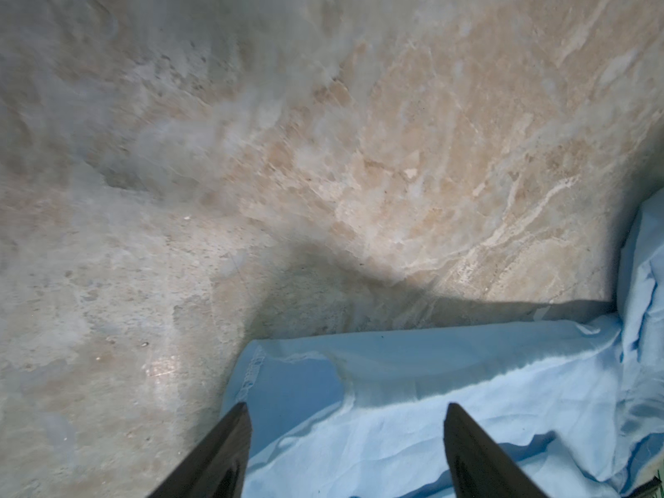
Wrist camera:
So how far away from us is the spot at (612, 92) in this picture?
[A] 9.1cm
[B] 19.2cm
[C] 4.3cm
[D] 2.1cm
B
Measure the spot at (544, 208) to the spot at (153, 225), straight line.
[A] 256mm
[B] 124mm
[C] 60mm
A
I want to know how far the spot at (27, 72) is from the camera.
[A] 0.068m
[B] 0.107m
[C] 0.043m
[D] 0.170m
B
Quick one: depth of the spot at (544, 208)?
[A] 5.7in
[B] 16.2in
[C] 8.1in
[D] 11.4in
C
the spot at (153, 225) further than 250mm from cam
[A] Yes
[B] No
B
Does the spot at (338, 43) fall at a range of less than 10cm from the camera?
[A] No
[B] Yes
A
